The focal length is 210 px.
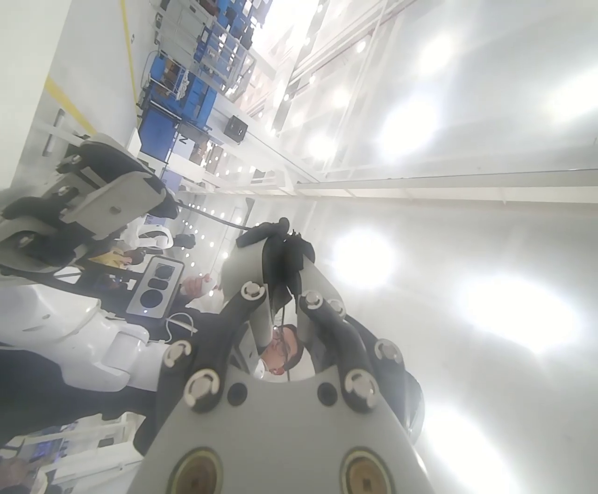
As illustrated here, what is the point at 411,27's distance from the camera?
15.617 feet

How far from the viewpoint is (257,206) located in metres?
7.309

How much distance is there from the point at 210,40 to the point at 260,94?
1.798 meters

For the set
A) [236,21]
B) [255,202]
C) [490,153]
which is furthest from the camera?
[255,202]

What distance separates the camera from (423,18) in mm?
4600

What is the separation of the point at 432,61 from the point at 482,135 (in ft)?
6.972

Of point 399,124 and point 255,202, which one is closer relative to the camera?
point 399,124

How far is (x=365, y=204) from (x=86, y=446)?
871.9 centimetres

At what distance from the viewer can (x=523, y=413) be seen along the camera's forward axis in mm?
2586

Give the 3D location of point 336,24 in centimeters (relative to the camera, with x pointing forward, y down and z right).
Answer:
(568.8, -603.3, 132.5)

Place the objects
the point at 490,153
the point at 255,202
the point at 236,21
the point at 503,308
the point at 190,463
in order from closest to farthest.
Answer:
the point at 190,463 → the point at 503,308 → the point at 490,153 → the point at 236,21 → the point at 255,202

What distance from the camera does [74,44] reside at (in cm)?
190.8

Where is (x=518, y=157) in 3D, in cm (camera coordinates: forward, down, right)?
(310.3, -130.3, 343.6)

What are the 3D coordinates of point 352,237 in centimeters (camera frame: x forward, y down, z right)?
(507.8, -19.9, 157.5)

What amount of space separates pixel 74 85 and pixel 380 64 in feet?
20.114

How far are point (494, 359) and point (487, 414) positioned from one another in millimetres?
734

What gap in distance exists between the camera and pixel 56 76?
72.46 inches

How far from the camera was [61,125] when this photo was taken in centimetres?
215.8

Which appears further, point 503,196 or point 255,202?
point 255,202

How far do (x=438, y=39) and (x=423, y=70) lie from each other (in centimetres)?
60.4

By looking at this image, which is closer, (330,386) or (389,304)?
(330,386)

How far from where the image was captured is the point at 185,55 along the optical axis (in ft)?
13.651

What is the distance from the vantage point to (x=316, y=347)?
3.41 inches
